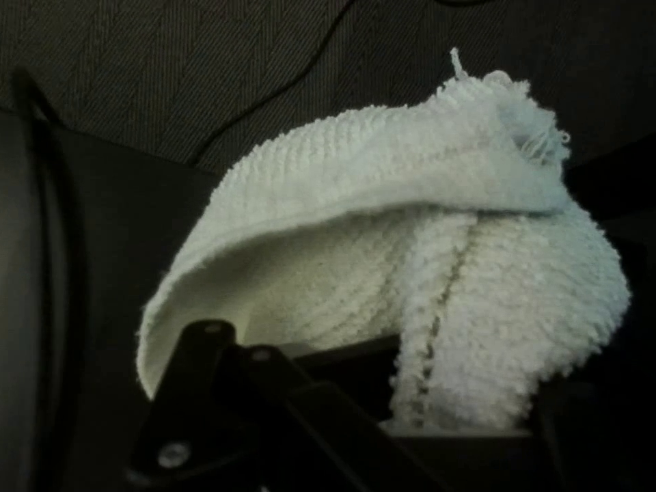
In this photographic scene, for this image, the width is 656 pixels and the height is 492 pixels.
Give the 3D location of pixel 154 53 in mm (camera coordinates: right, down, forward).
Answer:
(-355, -393, 1011)

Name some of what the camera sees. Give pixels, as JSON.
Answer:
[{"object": "towel", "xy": [480, 301]}]

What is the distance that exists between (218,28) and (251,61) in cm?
9.5

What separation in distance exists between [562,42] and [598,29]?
91 millimetres

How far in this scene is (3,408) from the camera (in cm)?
21.5

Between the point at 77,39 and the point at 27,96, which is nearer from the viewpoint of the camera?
the point at 27,96

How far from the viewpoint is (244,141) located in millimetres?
1027

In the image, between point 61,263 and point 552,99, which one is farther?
point 552,99

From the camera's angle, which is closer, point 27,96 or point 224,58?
point 27,96

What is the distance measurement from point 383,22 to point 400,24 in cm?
3.8

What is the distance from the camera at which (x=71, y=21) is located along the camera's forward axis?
990mm

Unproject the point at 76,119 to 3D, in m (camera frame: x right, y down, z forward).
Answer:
(-0.503, -0.252, 0.984)

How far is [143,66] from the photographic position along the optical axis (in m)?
1.007

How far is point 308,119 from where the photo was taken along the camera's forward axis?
104.8 cm

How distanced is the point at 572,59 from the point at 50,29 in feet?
3.636

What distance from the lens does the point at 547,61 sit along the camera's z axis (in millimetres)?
1131

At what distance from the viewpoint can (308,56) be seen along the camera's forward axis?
1.059 metres

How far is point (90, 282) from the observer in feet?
0.738
